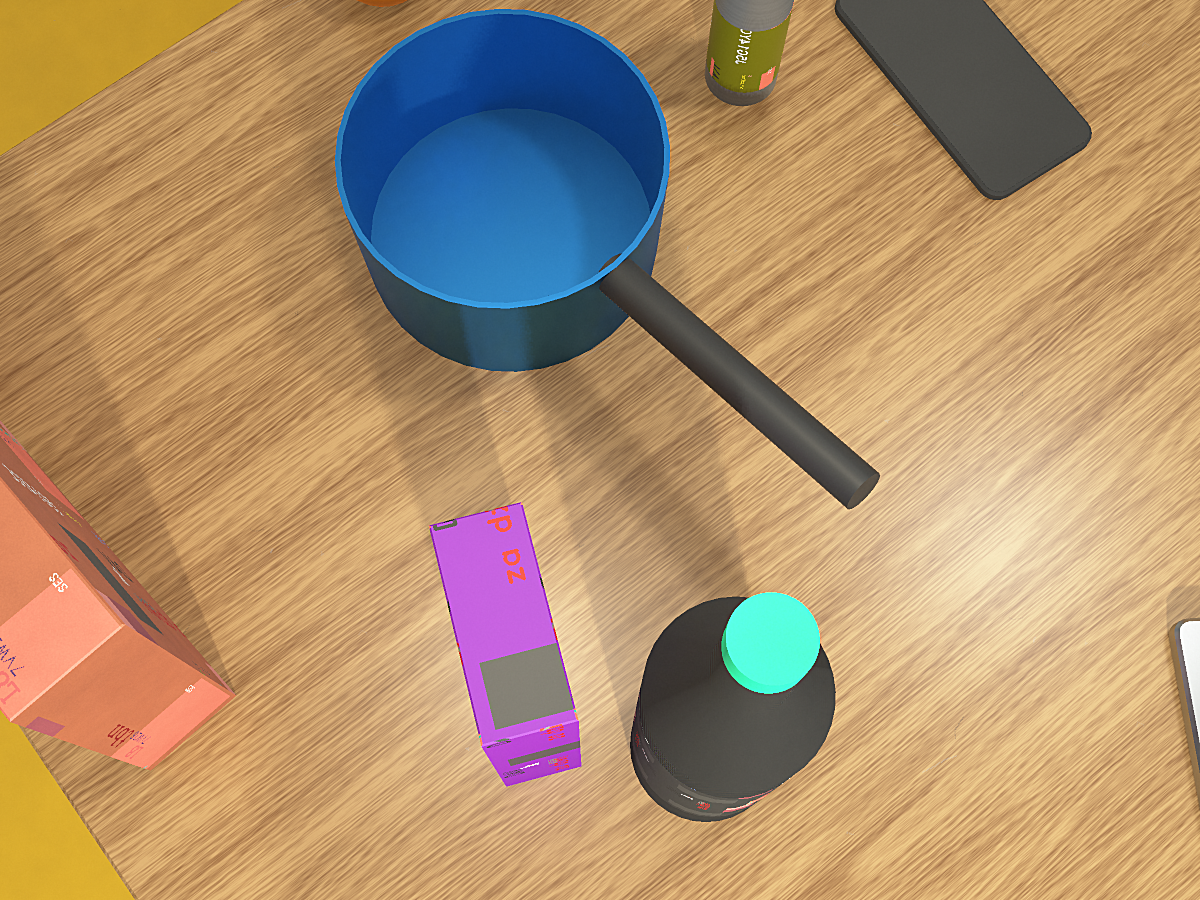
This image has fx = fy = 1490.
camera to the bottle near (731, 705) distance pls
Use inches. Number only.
20.7
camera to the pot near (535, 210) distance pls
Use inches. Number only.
33.4
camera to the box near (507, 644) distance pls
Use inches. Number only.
23.4
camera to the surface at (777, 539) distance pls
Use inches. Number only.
31.3
